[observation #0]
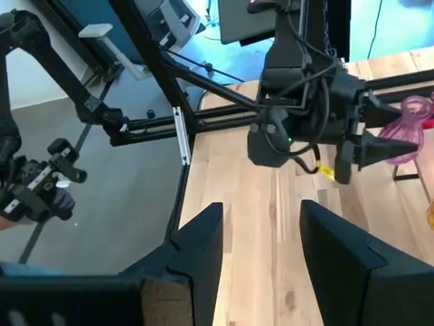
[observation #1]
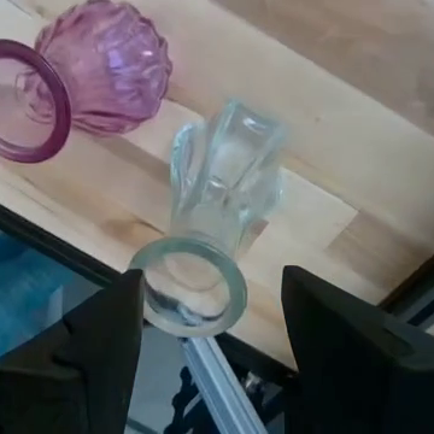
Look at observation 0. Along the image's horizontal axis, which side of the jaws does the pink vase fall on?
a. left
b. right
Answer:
b
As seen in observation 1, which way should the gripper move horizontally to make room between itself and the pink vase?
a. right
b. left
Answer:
a
